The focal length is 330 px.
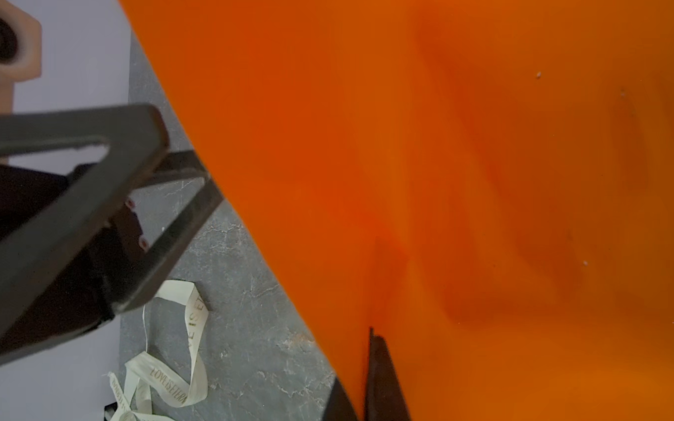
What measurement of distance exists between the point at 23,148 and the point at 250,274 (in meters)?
0.248

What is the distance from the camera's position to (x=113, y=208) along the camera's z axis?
10.4 centimetres

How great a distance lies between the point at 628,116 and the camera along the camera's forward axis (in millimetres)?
105

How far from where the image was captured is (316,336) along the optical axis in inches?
3.47

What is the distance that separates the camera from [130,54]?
568 mm

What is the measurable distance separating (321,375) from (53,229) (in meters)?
0.220

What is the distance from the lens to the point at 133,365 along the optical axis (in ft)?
1.747

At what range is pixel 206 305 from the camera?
40.2 cm

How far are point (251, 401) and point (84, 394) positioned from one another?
46.6 centimetres

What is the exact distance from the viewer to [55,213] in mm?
98

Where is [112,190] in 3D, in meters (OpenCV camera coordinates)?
(-0.063, -0.006, 0.100)

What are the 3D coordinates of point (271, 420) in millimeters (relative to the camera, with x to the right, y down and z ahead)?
(-55, 169, 323)

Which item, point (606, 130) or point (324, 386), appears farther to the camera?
point (324, 386)

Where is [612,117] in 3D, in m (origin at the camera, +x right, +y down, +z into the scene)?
(0.097, -0.031, 0.107)

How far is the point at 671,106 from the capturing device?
0.098 metres

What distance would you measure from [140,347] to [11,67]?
1.574 feet

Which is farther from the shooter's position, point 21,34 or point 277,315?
point 277,315

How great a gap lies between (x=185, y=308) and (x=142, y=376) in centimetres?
12.6

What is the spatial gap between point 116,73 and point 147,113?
614mm

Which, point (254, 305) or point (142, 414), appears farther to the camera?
point (142, 414)

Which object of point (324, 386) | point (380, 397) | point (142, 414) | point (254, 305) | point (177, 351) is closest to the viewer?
point (380, 397)

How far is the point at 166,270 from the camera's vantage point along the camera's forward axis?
0.163 m

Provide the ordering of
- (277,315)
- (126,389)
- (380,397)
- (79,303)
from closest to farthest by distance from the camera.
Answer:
(380,397) < (79,303) < (277,315) < (126,389)
